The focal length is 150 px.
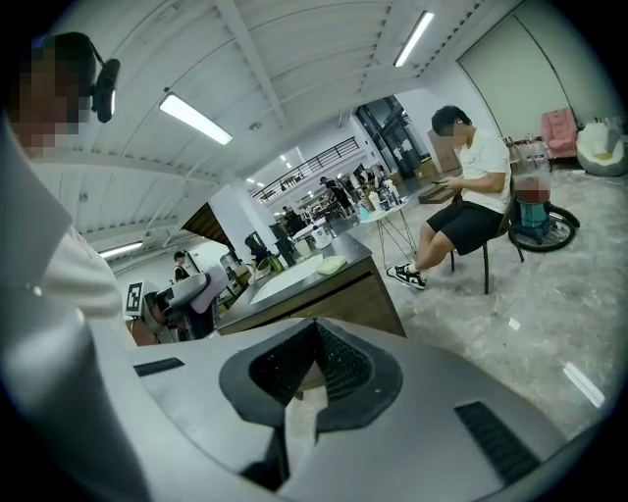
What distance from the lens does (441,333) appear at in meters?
0.668

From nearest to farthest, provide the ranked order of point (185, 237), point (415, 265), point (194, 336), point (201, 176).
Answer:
point (194, 336)
point (415, 265)
point (201, 176)
point (185, 237)

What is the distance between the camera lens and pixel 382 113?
433.5 cm

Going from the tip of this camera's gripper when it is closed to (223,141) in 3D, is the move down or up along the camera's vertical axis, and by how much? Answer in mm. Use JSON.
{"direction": "up", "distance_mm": 1512}

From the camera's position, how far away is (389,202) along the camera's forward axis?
4.230 ft

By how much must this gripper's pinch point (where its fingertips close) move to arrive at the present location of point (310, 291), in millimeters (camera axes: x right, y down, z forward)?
(-16, 124, 423)

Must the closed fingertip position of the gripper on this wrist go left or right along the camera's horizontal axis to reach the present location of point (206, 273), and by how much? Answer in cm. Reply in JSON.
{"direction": "left", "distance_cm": 17.4}

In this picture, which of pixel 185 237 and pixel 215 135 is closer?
pixel 215 135

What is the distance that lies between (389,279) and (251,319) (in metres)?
1.365

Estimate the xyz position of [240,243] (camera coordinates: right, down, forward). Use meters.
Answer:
(-1.832, 0.002, 3.355)

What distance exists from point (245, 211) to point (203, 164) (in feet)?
4.174

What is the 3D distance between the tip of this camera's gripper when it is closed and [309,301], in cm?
47.3

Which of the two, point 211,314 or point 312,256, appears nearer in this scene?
point 211,314

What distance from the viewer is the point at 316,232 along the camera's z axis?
87.1 cm

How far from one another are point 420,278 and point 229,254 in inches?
191.12

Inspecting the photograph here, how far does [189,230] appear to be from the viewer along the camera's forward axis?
368.1 cm

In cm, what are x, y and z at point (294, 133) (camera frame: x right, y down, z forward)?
(-46.0, -231.3, 269.0)

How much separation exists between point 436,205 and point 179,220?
6.047m

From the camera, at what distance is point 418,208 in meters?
2.871

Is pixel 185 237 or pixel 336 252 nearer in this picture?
pixel 336 252

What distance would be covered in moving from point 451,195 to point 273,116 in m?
3.777

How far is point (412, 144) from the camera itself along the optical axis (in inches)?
162.00

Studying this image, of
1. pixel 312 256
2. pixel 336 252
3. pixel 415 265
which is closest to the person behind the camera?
pixel 336 252

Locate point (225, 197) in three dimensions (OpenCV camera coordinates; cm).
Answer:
(-218.0, -109.7, 312.7)

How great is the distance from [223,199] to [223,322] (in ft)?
11.159

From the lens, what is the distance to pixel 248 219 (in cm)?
324.8

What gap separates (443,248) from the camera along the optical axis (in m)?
0.734
